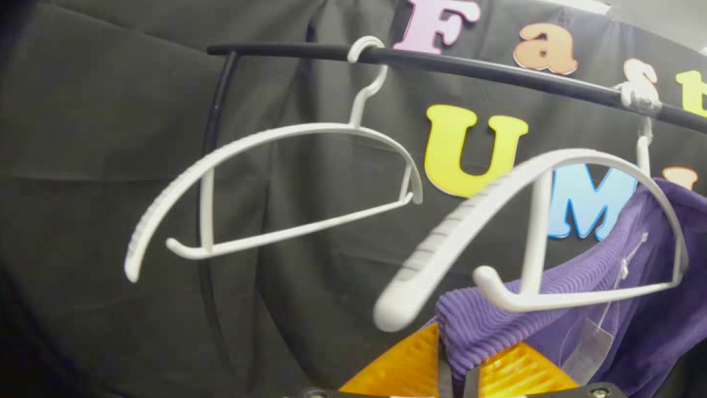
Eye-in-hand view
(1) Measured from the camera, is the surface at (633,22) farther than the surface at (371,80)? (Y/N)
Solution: Y.
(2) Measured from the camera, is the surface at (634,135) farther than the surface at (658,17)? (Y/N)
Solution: N.
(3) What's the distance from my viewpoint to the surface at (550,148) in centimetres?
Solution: I'd say 87.1 cm.
